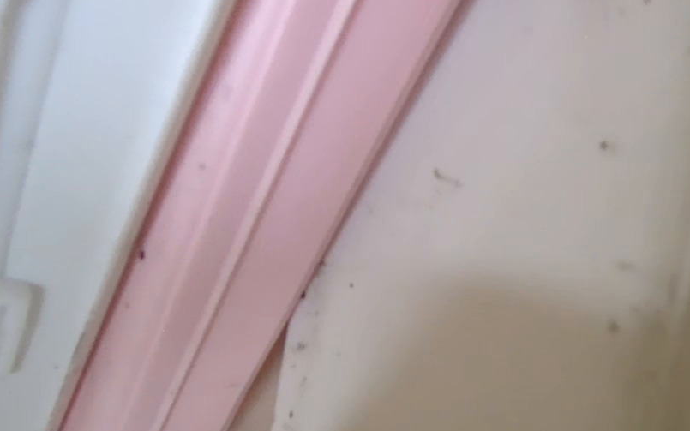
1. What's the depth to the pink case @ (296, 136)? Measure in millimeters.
102 mm
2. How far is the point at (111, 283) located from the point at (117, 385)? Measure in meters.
0.024 m
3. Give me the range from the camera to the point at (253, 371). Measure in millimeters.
134 mm
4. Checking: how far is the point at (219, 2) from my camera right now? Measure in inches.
3.5 in
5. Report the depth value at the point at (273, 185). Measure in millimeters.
106 mm
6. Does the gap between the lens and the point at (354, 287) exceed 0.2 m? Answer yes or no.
no
